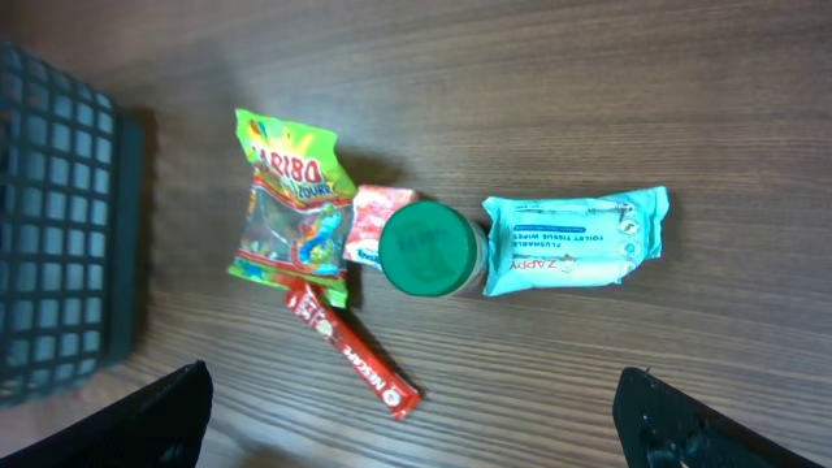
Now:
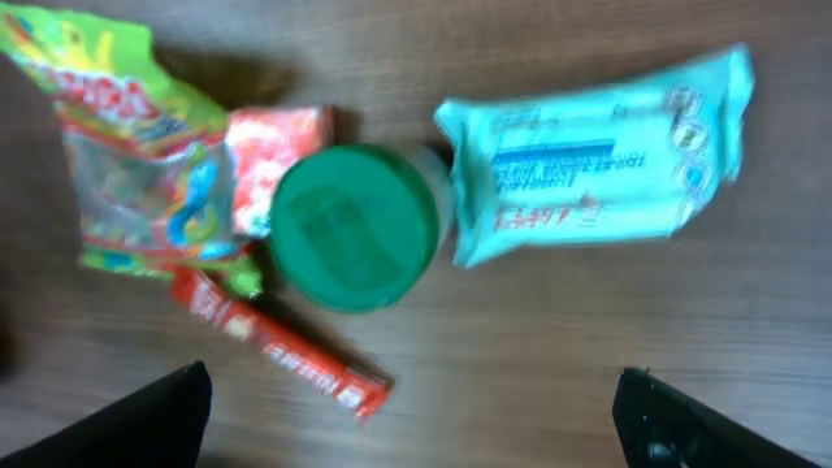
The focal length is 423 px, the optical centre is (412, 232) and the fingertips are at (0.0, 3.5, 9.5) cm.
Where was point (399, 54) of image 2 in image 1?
[466, 167]
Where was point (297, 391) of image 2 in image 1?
[350, 392]
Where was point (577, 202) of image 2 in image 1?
[562, 256]
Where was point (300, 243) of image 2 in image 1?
[396, 252]
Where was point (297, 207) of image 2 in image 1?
[397, 230]
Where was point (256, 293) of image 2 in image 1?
[342, 306]
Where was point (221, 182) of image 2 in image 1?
[341, 227]
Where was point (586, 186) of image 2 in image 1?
[568, 249]
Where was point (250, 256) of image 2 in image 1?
[344, 280]
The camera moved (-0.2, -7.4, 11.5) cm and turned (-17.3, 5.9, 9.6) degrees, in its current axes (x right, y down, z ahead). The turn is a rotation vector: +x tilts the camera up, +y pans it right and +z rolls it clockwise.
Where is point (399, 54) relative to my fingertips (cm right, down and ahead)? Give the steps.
Match in image 1: (466, 167)
Lens distortion: small
Without the rotation = (466, 167) rotated by (17.3, -5.9, -9.6) degrees = (401, 21)
Disparity in y = 21 − 54 = -33 px
Pixels from centre = 21 − 232 = -211 px
Depth = (focal length × move down − pixels from centre × move ahead) / disparity = (423 × (-7.4) − (-211) × 11.5) / (-33) = (-3130.2 − (-2426.5)) / (-33) = -703.7 / (-33) = 21.3 cm
Right of the camera = (x − centre x) × depth / focal length = (399 − 412) × 21.3 / 423 = -0.7 cm
Down from the camera = (y − centre y) × depth / focal length = (54 − 232) × 21.3 / 423 = -9.0 cm
From the fingertips = (right, down, depth) − fingertips = (-0.7, -9.0, 21.3) − (0.0, 3.5, 9.5) = (-0.7, -12.5, 11.8) cm
Is that point where the fingertips would close? no
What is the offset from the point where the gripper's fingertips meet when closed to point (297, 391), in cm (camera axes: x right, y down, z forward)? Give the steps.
Match in image 1: (350, 392)
Lens distortion: small
Without the rotation = (350, 392) rotated by (17.3, -5.9, -9.6) degrees = (326, 270)
Disparity in y = 270 − 391 = -121 px
Pixels from centre = 270 − 232 = 38 px
Depth = (focal length × move down − pixels from centre × move ahead) / disparity = (423 × (-7.4) − 38 × 11.5) / (-121) = (-3130.2 − 437) / (-121) = -3567.2 / (-121) = 29.5 cm
Right of the camera = (x − centre x) × depth / focal length = (297 − 412) × 29.5 / 423 = -8.0 cm
Down from the camera = (y − centre y) × depth / focal length = (391 − 232) × 29.5 / 423 = 11.1 cm
From the fingertips = (right, down, depth) − fingertips = (-8.0, 11.1, 29.5) − (0.0, 3.5, 9.5) = (-8.0, 7.6, 20.0) cm
Is that point where the fingertips would close? no
